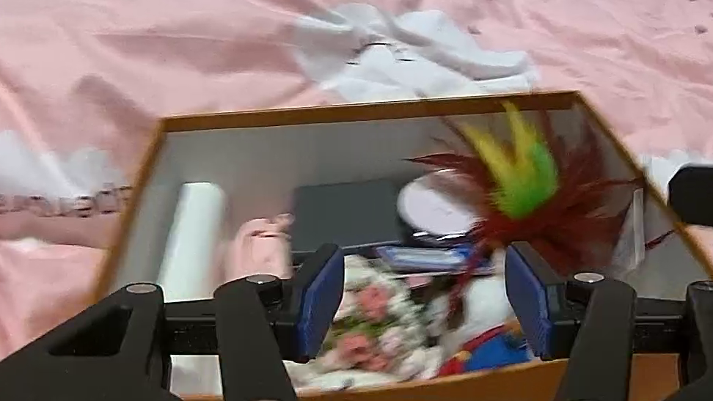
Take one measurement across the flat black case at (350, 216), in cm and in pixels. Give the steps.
Real size ≈ 6.6 cm
Endpoints: (294, 223), (396, 211)
Size in the image = √((396 - 294)² + (223 - 211)²) = 103 px
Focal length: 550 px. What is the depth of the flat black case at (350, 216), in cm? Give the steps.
Depth = focal length · real size / size in the image = 550 · 6.6 / 103 = 35.2 cm
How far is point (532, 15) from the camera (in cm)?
61.8
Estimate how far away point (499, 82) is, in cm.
51.6
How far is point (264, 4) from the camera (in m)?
0.450
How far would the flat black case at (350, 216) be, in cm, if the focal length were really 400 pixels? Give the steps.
Depth = focal length · real size / size in the image = 400 · 6.6 / 103 = 25.6 cm
